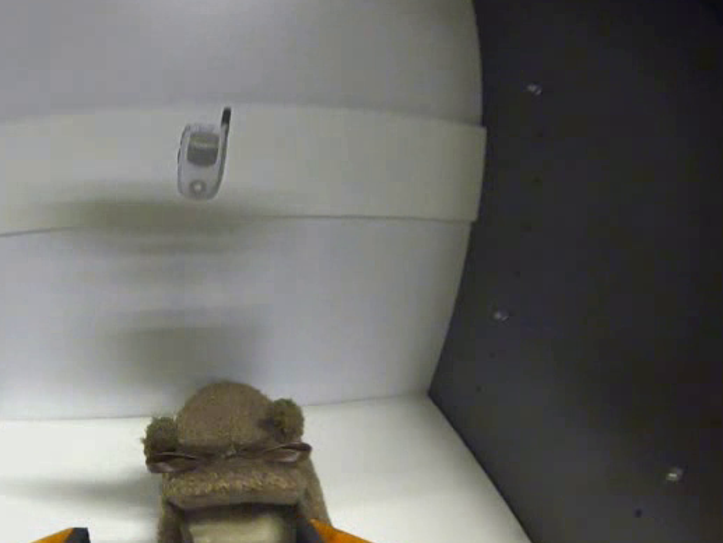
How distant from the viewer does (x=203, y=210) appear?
24.3 cm

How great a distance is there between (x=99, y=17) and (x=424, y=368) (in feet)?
1.145

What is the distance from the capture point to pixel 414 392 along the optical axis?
14.44 inches

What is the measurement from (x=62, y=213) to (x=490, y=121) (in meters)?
0.265

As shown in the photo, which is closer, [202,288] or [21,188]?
[21,188]

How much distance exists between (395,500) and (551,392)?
0.119 metres

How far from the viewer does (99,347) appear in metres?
0.253

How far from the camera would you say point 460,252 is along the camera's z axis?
1.044 ft

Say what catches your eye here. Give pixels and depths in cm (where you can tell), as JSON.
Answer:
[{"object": "fuzzy brown slipper", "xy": [230, 482]}, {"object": "white shelf floor", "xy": [45, 482], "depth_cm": 19.9}]

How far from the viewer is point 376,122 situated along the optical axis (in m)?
0.259

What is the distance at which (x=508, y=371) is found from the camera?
0.278m

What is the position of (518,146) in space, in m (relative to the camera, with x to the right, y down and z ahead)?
(0.099, -0.086, 0.257)

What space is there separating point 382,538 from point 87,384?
0.226 meters

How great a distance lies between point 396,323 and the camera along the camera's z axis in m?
0.327

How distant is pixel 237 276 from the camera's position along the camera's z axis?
0.267 metres

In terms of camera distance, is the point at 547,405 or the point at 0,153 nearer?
the point at 0,153

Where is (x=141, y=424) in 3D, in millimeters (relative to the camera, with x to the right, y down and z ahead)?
(-149, 122, 275)
